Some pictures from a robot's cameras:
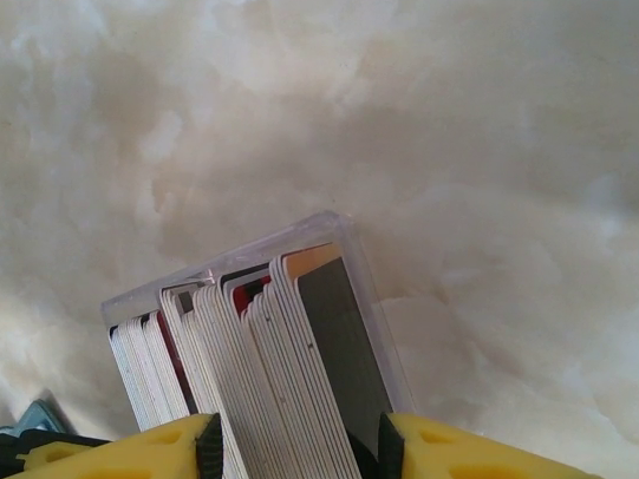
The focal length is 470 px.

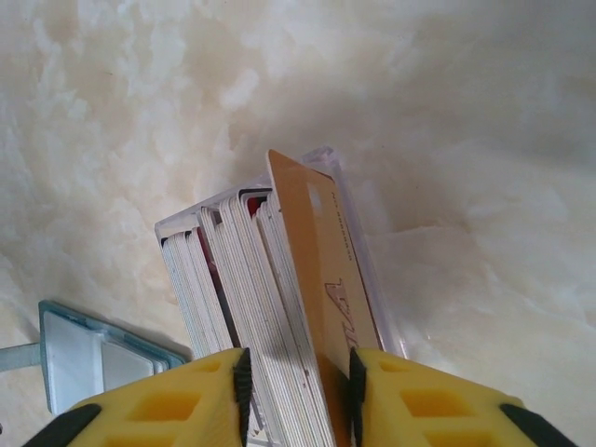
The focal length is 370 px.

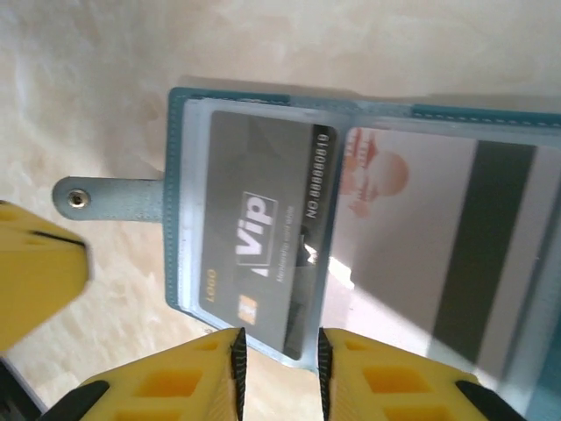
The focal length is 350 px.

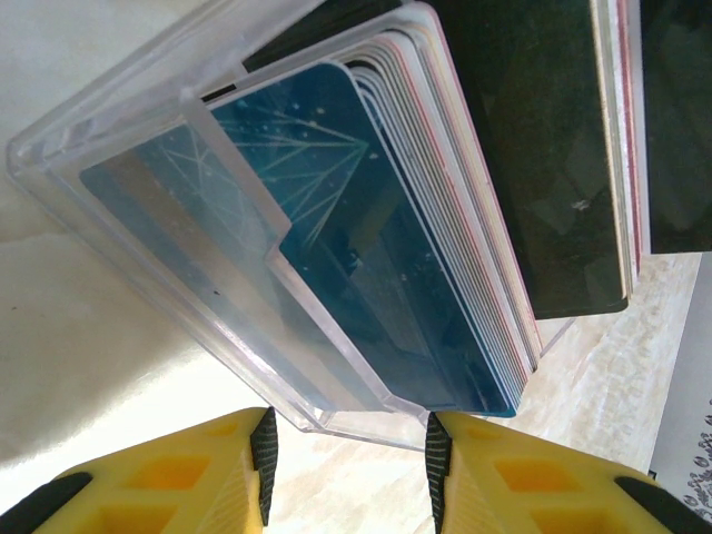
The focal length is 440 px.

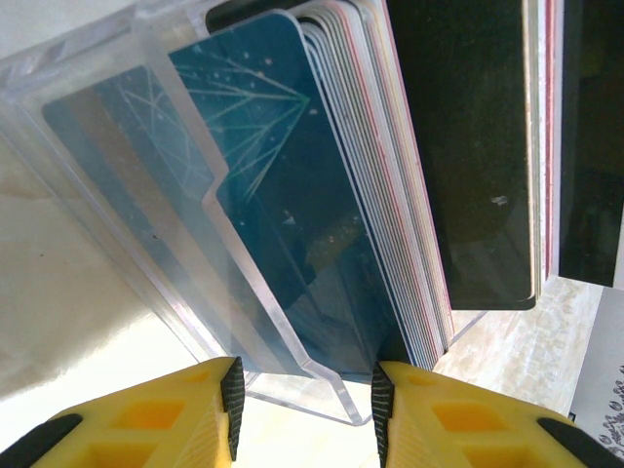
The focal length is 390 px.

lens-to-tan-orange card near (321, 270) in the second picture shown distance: 4 in
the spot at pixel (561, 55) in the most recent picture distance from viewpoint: 3 in
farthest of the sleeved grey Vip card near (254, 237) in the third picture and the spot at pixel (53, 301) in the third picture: The sleeved grey Vip card near (254, 237) in the third picture
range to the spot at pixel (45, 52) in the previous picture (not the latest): 3 in
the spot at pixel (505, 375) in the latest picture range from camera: 13 in
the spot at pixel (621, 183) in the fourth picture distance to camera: 3 in
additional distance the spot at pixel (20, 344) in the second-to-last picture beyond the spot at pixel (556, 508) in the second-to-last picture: 1 in
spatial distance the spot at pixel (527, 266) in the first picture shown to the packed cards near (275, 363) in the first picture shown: 3 in
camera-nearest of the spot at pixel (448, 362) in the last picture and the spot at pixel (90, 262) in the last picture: The spot at pixel (90, 262) in the last picture
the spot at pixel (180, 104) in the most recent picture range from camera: 3 in
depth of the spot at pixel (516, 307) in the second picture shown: 6 in
